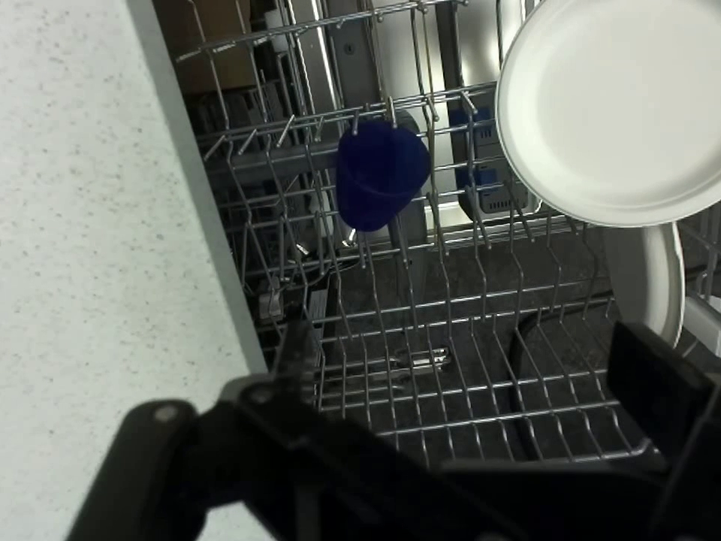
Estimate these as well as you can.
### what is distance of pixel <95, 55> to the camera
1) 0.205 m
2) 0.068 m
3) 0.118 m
1)

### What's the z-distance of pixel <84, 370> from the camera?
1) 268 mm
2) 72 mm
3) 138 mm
1)

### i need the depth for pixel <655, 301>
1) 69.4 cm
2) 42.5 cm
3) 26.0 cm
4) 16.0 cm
2)

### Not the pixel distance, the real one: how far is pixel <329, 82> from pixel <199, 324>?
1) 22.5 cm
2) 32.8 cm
2)

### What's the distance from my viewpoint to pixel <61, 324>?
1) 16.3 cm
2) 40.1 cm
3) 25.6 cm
3)

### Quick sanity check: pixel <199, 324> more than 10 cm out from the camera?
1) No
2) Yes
2)

